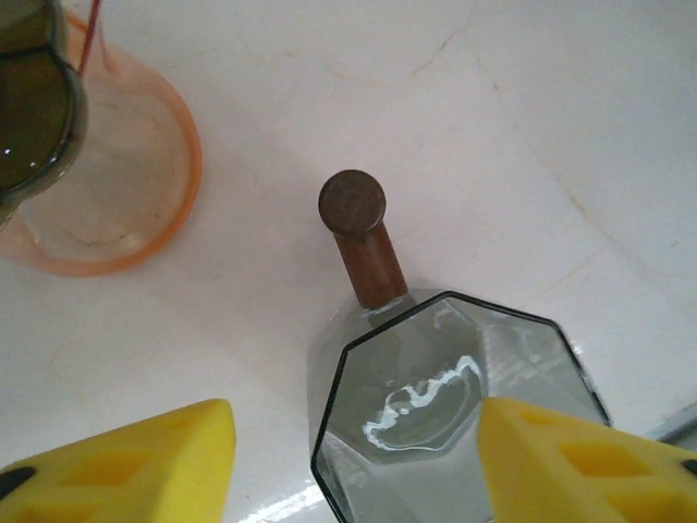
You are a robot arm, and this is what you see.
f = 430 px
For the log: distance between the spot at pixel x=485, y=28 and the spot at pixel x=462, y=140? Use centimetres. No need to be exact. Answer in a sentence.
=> The segment joining the spot at pixel x=485, y=28 and the spot at pixel x=462, y=140 has a length of 6 centimetres.
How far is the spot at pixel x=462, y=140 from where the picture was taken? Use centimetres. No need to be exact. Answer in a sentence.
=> The spot at pixel x=462, y=140 has a depth from the camera of 22 centimetres.
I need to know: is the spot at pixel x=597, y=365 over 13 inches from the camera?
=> No.
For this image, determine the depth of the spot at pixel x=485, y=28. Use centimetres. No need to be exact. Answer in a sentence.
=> The camera is separated from the spot at pixel x=485, y=28 by 22 centimetres.
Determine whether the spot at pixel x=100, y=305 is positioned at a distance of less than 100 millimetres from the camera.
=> No.
